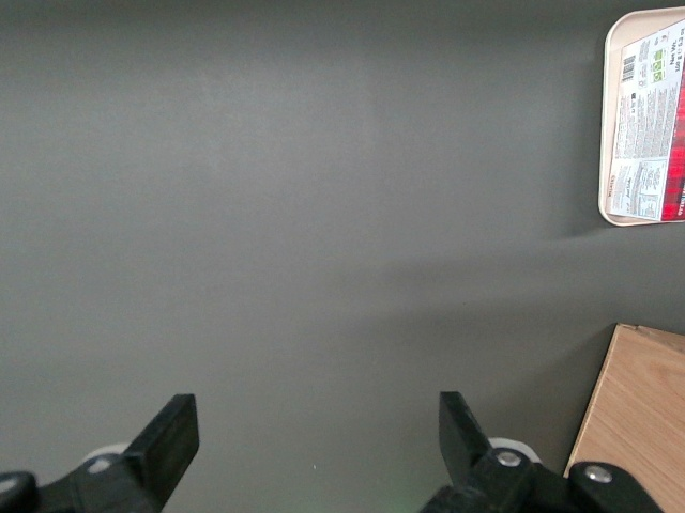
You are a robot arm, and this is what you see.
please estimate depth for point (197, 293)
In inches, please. 23.3in or so.
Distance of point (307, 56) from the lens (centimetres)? It's about 51.7cm away.
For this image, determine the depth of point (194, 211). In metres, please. Point (194, 211) sits about 0.564m away.
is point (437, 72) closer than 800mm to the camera yes
